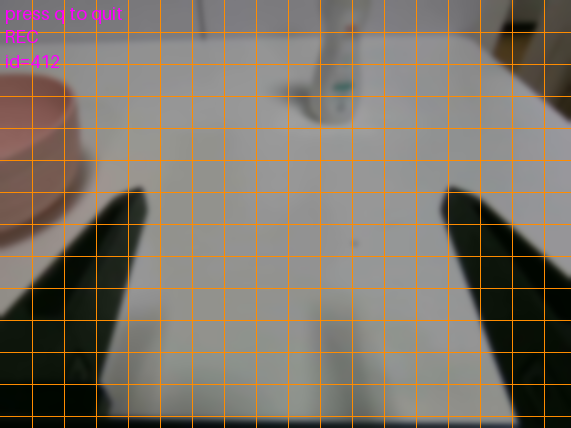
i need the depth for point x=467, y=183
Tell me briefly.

314 mm, roughly.

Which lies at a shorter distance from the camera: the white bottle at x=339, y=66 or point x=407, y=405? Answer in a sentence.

The nearer one is point x=407, y=405.

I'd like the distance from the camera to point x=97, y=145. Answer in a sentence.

Its depth is about 353 mm.

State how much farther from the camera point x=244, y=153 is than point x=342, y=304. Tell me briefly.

Estimated 118 mm.

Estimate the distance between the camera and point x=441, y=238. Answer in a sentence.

I'd say 267 mm.

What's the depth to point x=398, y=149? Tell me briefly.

About 350 mm from the camera.

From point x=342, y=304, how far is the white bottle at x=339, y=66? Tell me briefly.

Close to 220 mm.

